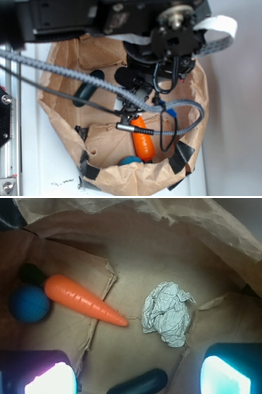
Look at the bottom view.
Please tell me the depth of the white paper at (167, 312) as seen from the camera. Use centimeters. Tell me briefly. From the viewpoint of this photo, the white paper at (167, 312) is 16.1 centimeters away.
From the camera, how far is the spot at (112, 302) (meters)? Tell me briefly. Along the camera's viewing axis, the spot at (112, 302) is 0.194 meters out.
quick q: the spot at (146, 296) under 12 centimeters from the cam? No.
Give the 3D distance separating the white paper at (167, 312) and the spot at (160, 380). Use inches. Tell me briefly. Between the white paper at (167, 312) and the spot at (160, 380), the distance is 3.1 inches.
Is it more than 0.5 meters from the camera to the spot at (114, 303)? No.
